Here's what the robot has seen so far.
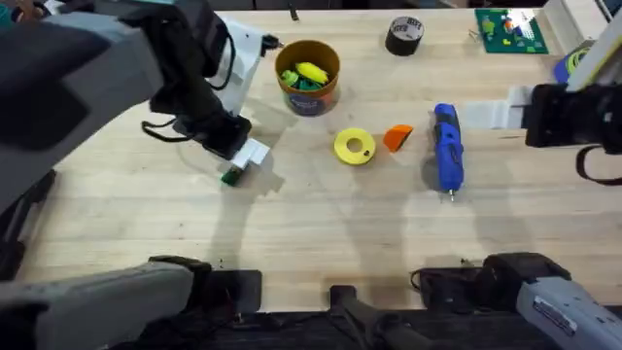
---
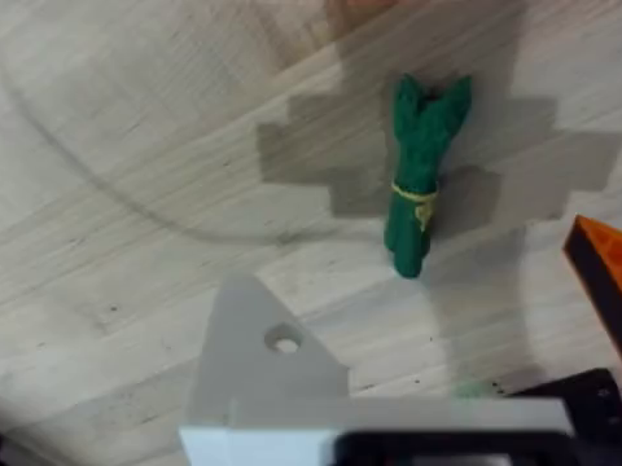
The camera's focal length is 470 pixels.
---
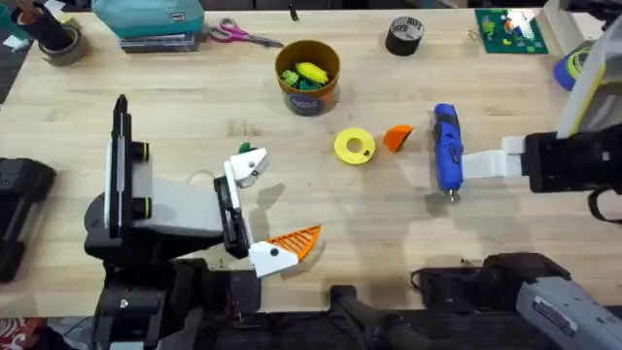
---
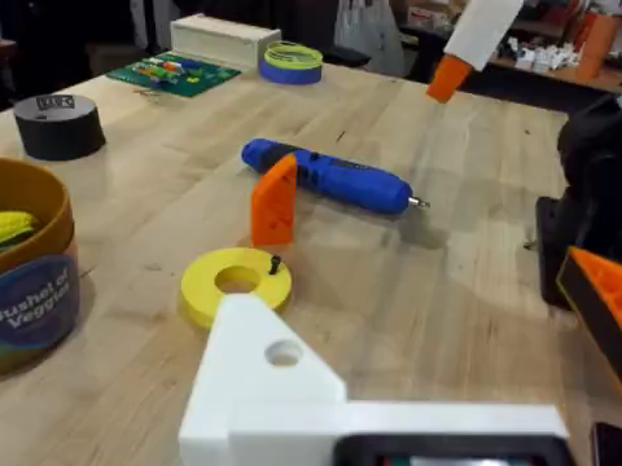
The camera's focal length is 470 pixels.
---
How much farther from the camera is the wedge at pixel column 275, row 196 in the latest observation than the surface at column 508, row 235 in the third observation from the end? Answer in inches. 7.3 in
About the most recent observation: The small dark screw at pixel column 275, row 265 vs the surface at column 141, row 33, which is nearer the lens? The small dark screw at pixel column 275, row 265
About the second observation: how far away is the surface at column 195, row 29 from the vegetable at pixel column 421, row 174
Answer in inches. 4.5 in
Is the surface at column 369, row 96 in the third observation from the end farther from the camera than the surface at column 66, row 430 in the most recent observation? No
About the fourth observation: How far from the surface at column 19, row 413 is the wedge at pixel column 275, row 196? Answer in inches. 9.6 in
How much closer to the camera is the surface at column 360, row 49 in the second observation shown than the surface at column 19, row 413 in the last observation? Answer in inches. 3.9 in
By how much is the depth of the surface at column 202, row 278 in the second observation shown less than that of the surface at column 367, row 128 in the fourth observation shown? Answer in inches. 17.7 in
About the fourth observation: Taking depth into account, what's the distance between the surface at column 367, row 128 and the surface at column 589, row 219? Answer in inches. 15.3 in
